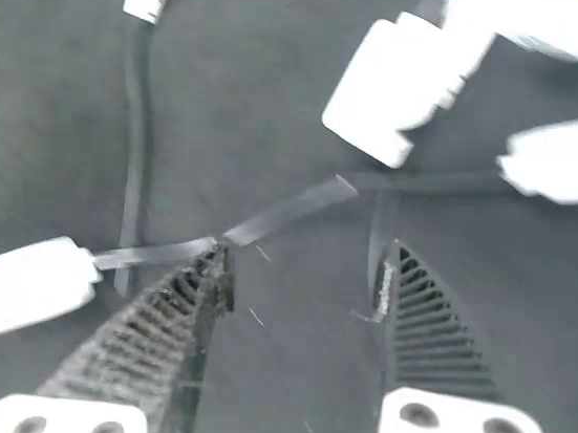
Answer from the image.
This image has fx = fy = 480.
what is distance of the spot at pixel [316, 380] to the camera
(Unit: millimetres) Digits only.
229

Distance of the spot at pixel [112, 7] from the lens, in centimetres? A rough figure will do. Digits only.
21

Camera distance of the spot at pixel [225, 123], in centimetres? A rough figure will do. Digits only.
22

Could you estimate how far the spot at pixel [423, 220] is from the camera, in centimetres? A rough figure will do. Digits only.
22

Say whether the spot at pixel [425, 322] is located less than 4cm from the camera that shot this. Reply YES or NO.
NO

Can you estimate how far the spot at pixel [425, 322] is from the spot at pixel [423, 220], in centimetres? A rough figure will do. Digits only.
12

